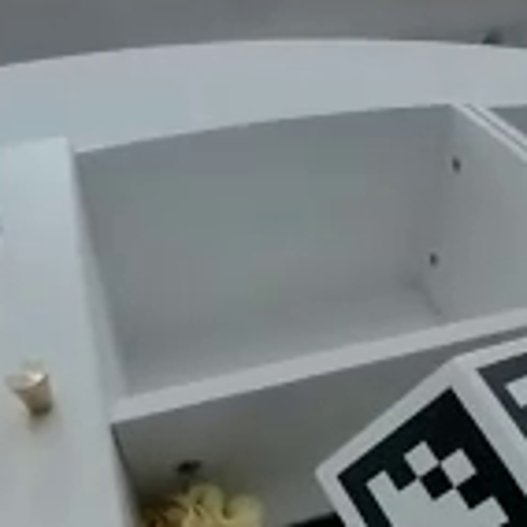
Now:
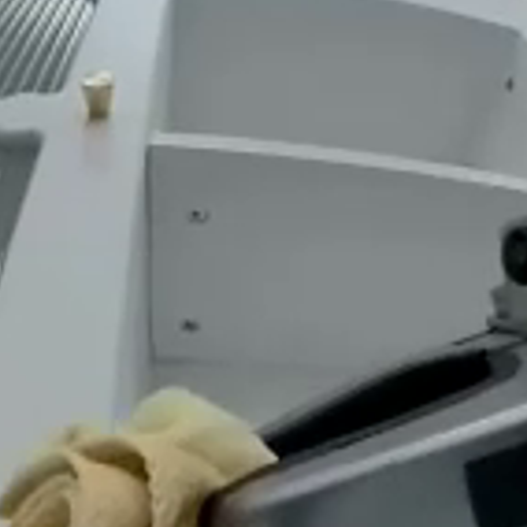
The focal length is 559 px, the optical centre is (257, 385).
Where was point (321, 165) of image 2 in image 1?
[317, 379]
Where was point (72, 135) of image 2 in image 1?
[17, 445]
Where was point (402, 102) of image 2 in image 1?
[350, 216]
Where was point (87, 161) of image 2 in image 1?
[47, 486]
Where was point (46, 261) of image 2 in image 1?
out of view
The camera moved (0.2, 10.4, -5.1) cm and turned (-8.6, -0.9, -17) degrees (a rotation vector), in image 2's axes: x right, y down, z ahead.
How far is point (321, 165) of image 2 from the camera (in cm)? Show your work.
In image 1: (317, 379)
Lens distortion: too large to triangulate
Estimated depth ≈ 34.2 cm
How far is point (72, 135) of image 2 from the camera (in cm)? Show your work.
In image 1: (17, 445)
Lens distortion: too large to triangulate
Estimated depth ≈ 29.8 cm
